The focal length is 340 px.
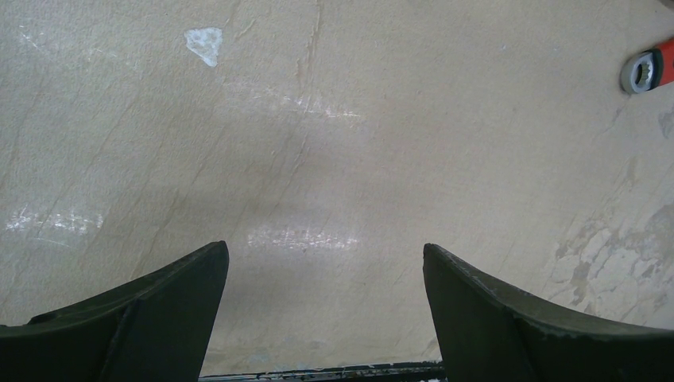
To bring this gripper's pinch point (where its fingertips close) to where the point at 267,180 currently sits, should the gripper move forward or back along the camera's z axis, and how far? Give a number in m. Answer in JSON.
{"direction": "forward", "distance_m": 0.039}

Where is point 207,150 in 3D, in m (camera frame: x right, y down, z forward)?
(-0.067, -0.021, 0.171)

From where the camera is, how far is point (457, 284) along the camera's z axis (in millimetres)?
105

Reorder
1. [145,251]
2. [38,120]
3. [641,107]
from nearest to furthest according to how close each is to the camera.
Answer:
[38,120] < [145,251] < [641,107]

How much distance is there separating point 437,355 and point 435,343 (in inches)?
0.51

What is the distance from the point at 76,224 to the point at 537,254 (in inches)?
12.94

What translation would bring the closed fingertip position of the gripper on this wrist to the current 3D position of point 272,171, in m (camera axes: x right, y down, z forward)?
(-0.030, -0.036, 0.039)

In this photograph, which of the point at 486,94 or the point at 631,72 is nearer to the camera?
the point at 486,94

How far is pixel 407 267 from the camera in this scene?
0.242 metres

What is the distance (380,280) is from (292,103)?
130 mm

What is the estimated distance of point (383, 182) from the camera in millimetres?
218

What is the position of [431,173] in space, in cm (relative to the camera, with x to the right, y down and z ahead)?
(6.1, -1.2, 23.1)

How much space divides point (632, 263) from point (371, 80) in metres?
0.370

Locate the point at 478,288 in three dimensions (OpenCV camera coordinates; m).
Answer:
(0.037, 0.026, 0.092)

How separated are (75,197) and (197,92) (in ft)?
0.238

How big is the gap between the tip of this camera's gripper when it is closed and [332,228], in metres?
0.062

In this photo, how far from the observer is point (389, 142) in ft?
0.697

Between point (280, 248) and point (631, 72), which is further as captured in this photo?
point (631, 72)

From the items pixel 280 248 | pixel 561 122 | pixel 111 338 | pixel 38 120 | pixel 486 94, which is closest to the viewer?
pixel 111 338

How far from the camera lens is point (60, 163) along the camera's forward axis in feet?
0.487

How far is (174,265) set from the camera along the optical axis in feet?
0.364

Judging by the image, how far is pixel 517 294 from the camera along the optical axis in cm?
9.0

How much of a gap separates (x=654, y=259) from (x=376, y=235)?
37.1 cm

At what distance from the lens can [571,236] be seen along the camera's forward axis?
0.312 metres

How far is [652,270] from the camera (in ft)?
1.274

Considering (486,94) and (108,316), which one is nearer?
(108,316)

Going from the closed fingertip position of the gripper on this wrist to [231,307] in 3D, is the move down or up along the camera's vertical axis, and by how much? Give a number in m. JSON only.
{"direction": "down", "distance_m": 0.042}
